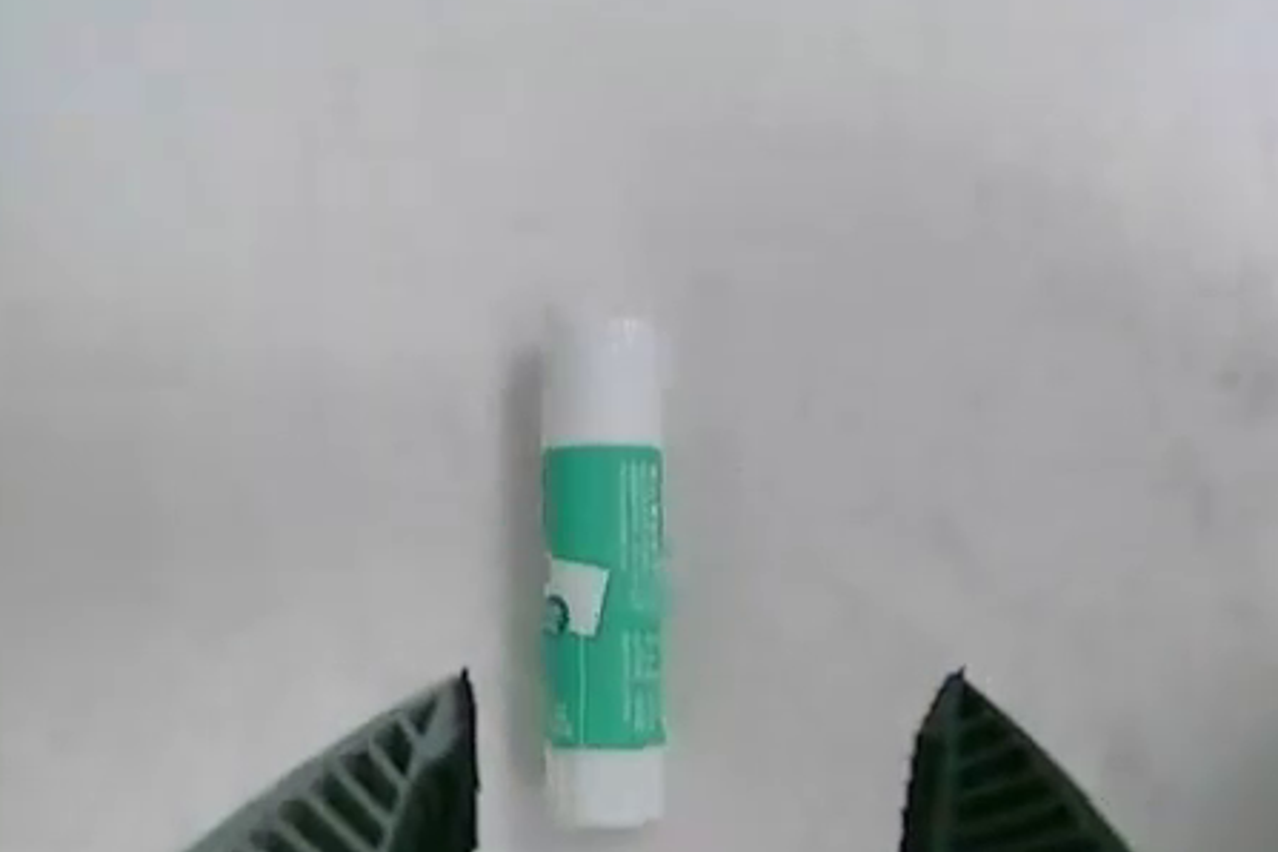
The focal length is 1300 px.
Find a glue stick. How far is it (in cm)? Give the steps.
Pixel: (607, 564)
Opposite edges: (546, 573), (660, 572)
Span in the image = sqrt((660 - 546)^2 + (573 - 572)^2) = 114 px
Actual span ≈ 1.9 cm
Depth = focal length * actual span / span in the image = 1300 * 1.9 / 114 = 21.7 cm
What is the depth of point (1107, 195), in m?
0.217
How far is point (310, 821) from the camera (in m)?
0.114
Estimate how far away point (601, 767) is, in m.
0.216
